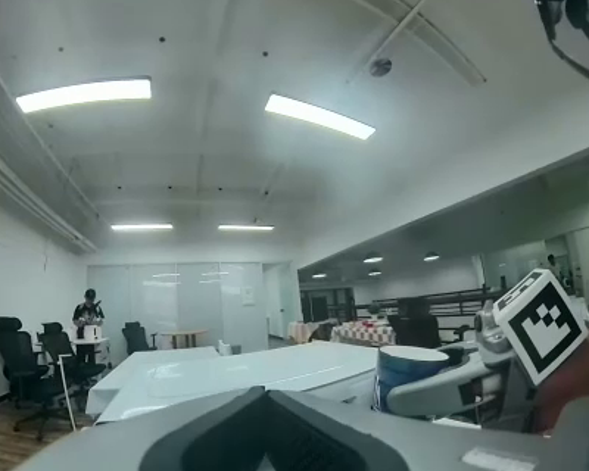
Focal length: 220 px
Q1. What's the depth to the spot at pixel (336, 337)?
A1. 123.8 inches

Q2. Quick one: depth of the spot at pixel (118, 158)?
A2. 127.8 inches

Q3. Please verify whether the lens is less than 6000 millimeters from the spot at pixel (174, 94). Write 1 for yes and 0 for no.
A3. 1

